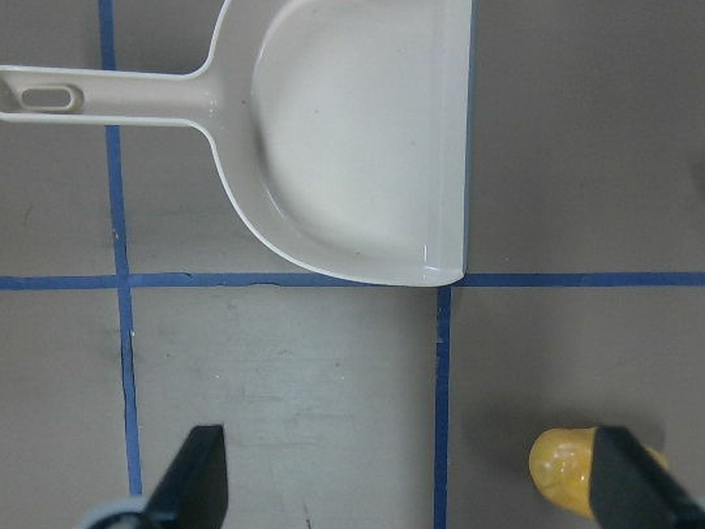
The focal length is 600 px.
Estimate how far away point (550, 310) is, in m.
0.443
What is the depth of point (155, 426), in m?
0.456
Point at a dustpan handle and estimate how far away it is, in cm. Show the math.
Location: (20, 94)
Edges: (96, 122), (98, 70)
Span in the image = sqrt((98 - 96)^2 + (122 - 70)^2) = 52 px
Actual span ≈ 3.1 cm
Depth = focal length * actual span / span in the image = 600 * 3.1 / 52 = 35.8 cm
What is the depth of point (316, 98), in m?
0.439
